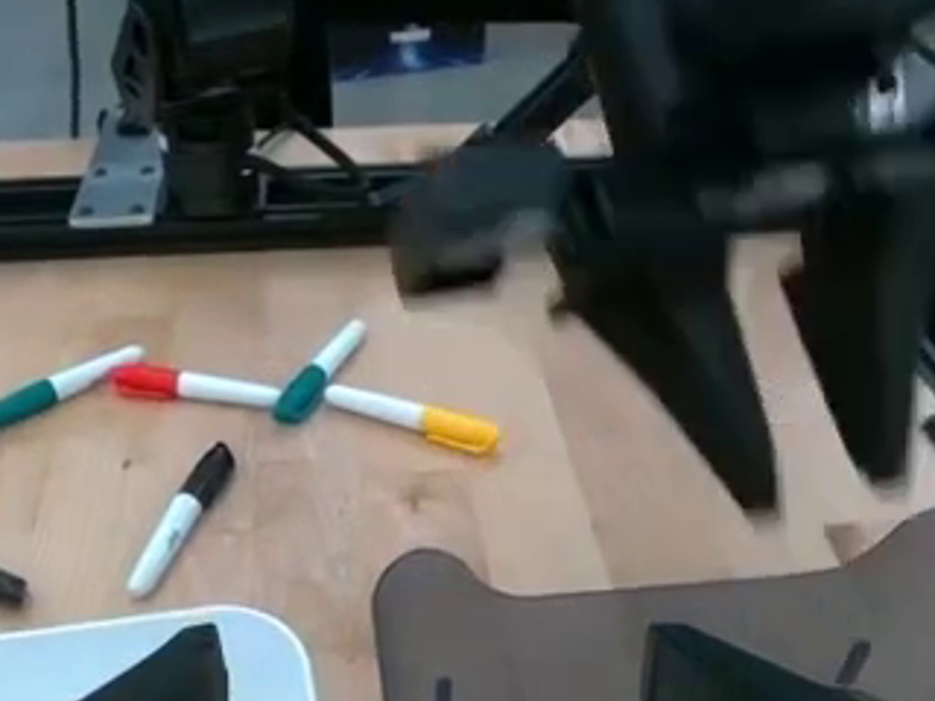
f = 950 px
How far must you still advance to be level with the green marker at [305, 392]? approximately 344 millimetres
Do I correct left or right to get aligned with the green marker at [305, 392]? left
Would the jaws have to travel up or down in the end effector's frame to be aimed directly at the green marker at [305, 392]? down
